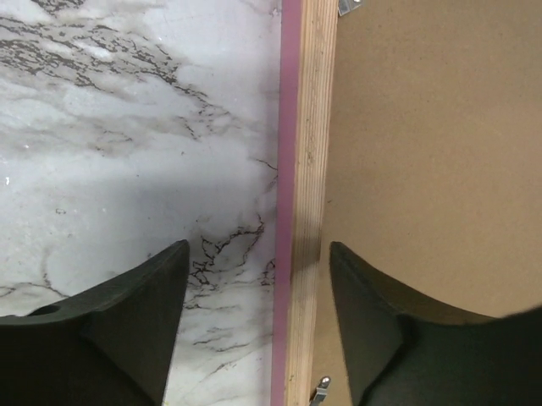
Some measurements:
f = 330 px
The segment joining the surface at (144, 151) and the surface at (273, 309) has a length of 103 mm.
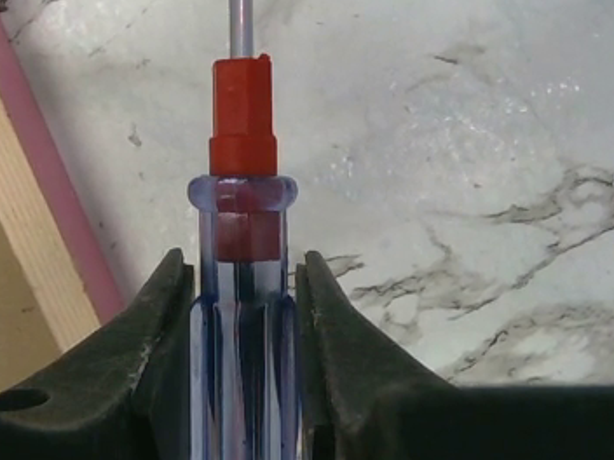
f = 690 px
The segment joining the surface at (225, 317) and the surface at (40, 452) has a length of 83 mm.
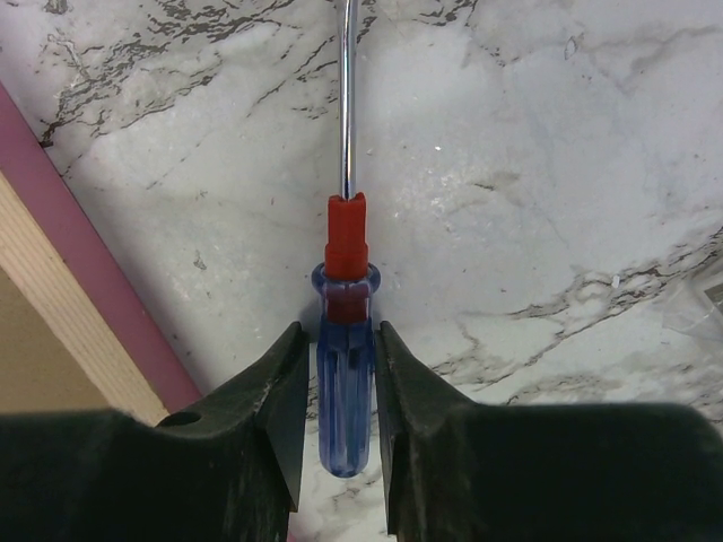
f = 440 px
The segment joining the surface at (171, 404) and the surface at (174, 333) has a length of 23 mm.
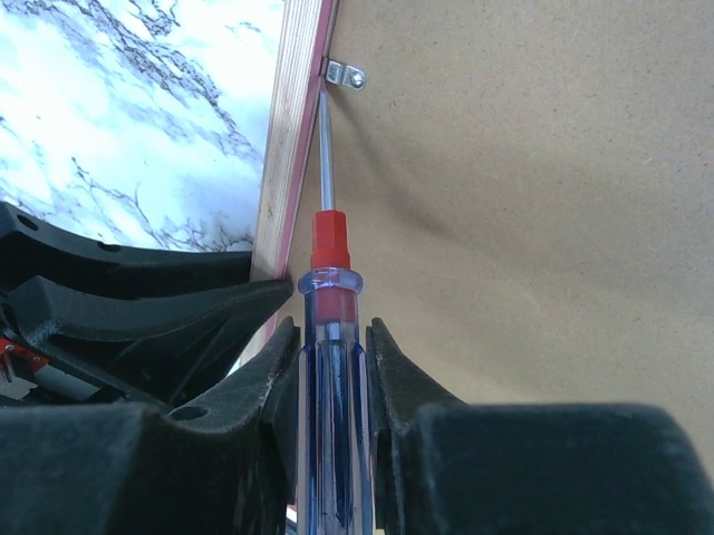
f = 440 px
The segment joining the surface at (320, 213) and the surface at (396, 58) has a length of 66 mm.
